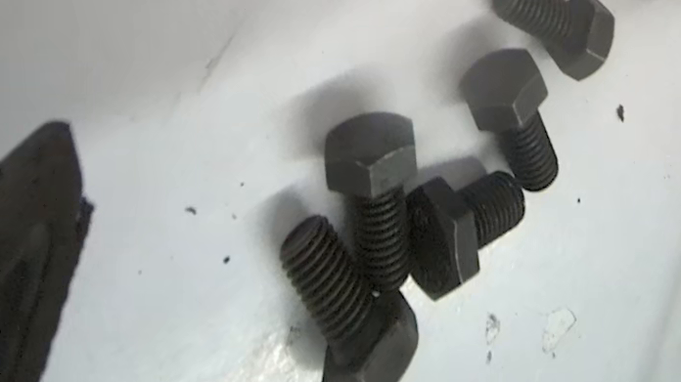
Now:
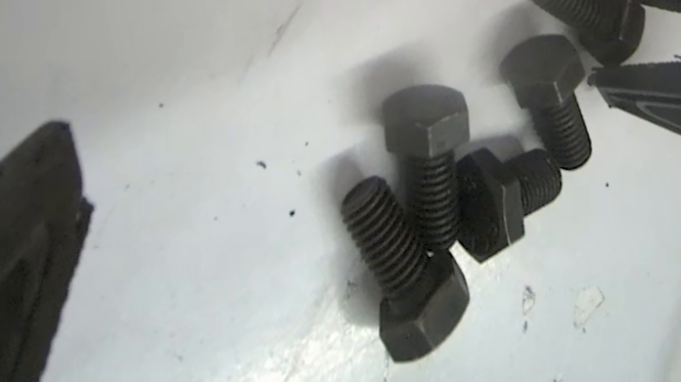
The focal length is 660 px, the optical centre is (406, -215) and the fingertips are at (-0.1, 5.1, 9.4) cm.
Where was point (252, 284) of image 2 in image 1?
[183, 338]
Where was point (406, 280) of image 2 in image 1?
[350, 327]
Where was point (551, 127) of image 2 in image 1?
[513, 148]
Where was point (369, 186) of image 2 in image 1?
[310, 226]
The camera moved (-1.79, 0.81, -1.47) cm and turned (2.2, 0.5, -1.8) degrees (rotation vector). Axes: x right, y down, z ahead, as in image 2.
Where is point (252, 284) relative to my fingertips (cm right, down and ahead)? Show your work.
Same point in image 1: (183, 338)
Lens distortion: small
Corrected for the turn = (183, 338) rotated by (-2.2, -0.5, 1.8) degrees = (151, 377)
Parallax in x = 151 - 252 = -101 px
Pixels from centre = 151 - 406 = -255 px
Depth = (focal length * move right - pixels from centre * move ahead) / parallax = (660 * (-1.79) - (-255) * (-1.47)) / (-101) = (-1181.4 - 374.85) / (-101) = -1556.25 / (-101) = 15.4 cm
Right of the camera: about -3.6 cm
Down from the camera: about 10.9 cm
From the fingertips = (right, down, depth) - fingertips = (-3.6, 10.9, 15.4) - (-0.1, 5.1, 9.4) = (-3.5, 5.8, 6.0) cm
Between the fingers? no
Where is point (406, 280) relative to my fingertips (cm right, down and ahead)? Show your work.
Same point in image 1: (350, 327)
Lens distortion: small
Corrected for the turn = (350, 327) rotated by (-2.2, -0.5, 1.8) degrees = (324, 369)
Parallax in y = 369 - 280 = 89 px
Pixels from centre = 369 - (-215) = 584 px
Depth = (focal length * move down - pixels from centre * move ahead) / parallax = (660 * 0.81 - 584 * (-1.47)) / 89 = (534.6 - (-858.48)) / 89 = 1393.08 / 89 = 15.7 cm
Right of the camera: about 0.0 cm
Down from the camera: about 11.1 cm
From the fingertips = (right, down, depth) - fingertips = (0.0, 11.1, 15.7) - (-0.1, 5.1, 9.4) = (0.1, 6.0, 6.3) cm
Between the fingers? no
